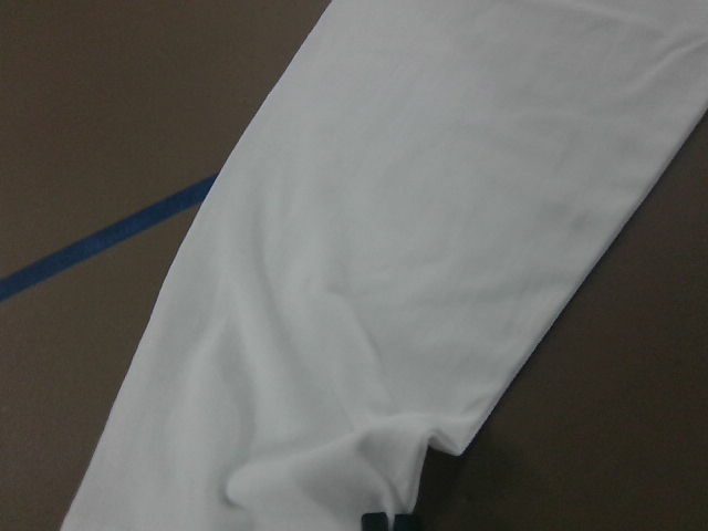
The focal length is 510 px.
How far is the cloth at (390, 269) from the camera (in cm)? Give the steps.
True size ≈ 15.7 cm
Opposite edges: (229, 157), (523, 362)
Size in the image = sqrt((523 - 229)^2 + (362 - 157)^2) = 358 px
Distance from the camera = focal length * true size / size in the image = 510 * 15.7 / 358 = 22.4 cm
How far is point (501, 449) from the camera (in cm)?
18.8
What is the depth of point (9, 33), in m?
0.278
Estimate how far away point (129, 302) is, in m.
0.217
